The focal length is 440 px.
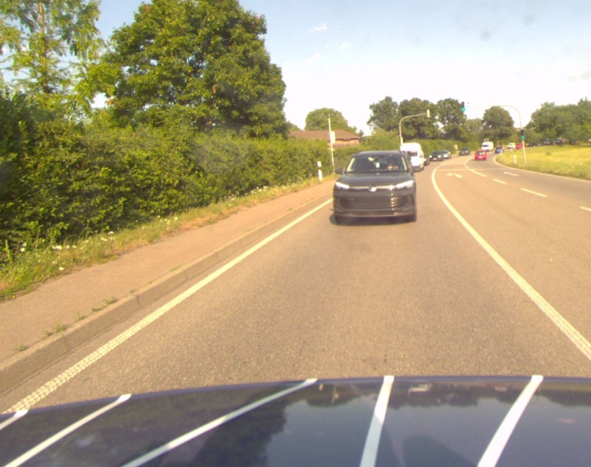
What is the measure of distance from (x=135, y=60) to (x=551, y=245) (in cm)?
2043

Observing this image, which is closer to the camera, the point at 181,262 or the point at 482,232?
the point at 181,262

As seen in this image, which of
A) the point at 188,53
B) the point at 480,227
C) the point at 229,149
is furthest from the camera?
the point at 188,53

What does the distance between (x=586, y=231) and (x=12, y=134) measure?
968 centimetres

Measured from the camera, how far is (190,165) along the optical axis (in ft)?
40.3

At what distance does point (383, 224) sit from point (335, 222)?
4.15ft

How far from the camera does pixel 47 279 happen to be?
605cm

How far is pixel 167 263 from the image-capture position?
24.1ft

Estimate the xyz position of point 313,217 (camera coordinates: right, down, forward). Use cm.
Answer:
(61, -47, 1217)

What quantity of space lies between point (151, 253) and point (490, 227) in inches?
260

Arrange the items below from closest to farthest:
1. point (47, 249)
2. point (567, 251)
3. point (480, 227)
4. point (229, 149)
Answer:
point (567, 251)
point (47, 249)
point (480, 227)
point (229, 149)

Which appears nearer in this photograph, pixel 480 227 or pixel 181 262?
pixel 181 262

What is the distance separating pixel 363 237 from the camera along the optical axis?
350 inches

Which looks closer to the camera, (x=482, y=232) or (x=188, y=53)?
(x=482, y=232)

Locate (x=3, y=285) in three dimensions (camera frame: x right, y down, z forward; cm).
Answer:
(-326, 51, 615)

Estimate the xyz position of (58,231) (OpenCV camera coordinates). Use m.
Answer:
(-3.56, -0.12, 7.97)

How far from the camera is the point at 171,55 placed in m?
22.9

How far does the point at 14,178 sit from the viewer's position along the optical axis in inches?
279

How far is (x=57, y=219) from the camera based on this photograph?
779 cm

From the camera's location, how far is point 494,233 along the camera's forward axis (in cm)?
837

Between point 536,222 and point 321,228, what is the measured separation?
16.0ft

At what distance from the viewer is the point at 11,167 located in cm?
689

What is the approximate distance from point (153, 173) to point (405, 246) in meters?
6.05
